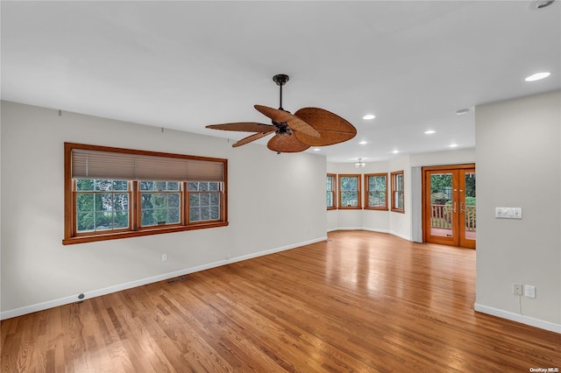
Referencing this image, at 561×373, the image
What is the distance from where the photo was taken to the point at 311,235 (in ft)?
22.5

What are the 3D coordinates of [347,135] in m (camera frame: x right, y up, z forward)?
(0.51, 0.39, 1.87)

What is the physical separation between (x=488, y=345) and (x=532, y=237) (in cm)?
125

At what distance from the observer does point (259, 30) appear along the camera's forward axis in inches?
62.9

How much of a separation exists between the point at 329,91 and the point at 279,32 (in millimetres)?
1094

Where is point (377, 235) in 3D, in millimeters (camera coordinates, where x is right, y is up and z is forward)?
(3136, -1603, 7945)

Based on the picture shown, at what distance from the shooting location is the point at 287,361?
83.7 inches

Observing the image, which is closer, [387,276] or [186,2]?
[186,2]

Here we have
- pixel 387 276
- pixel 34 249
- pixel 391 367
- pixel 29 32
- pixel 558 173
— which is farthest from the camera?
pixel 387 276

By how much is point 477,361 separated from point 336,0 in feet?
9.72

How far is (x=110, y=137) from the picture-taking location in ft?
11.8

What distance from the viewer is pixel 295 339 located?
244 centimetres

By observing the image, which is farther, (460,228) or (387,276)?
(460,228)

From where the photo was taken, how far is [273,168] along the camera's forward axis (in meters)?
5.86

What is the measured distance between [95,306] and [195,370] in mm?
1992

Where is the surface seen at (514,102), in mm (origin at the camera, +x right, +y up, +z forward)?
(2637, 941, 2760)

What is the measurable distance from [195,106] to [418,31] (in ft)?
8.06

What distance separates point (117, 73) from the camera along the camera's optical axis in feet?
7.19

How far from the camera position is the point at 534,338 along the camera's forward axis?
241 cm

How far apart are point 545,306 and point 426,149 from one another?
14.3 feet

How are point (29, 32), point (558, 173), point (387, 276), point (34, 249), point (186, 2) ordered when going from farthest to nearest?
point (387, 276)
point (34, 249)
point (558, 173)
point (29, 32)
point (186, 2)

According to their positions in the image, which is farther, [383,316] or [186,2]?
[383,316]

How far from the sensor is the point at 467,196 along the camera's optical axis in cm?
625
